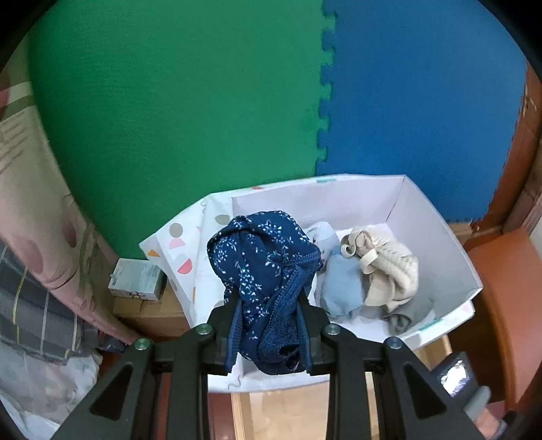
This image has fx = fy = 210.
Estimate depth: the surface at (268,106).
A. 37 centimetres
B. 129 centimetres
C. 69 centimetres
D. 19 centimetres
A
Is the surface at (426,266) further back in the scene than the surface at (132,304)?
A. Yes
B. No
B
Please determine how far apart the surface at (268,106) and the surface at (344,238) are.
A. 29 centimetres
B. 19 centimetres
A
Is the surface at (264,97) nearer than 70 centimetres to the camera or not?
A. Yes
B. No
A
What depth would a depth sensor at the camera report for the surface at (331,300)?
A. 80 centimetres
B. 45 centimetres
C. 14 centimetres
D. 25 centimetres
D
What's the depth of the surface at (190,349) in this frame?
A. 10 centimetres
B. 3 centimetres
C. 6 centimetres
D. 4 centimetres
C
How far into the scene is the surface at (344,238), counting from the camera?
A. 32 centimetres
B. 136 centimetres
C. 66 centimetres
A
